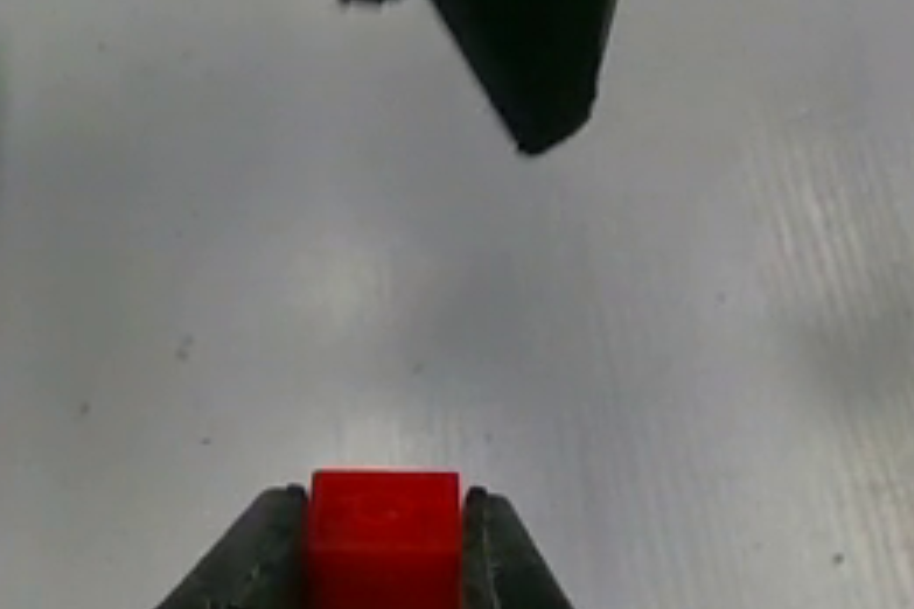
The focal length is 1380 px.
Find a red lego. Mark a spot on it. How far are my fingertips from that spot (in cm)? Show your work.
Where the fingertips would meet: at (385, 523), depth ≈ 14.9 cm
Red lego: at (386, 593), depth ≈ 11.1 cm
Forward = object depth − fingertip depth = 11.1 − 14.9 = -3.8 cm
Right of the fingertips ≈ 0.1 cm
Down from the fingertips ≈ 0.1 cm
Distance = √(forward² + right² + down²) = √((-3.8)² + 0.1² + 0.1²) = 3.8 cm
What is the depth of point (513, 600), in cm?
10.8
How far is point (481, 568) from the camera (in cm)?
11.7
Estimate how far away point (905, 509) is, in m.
0.393
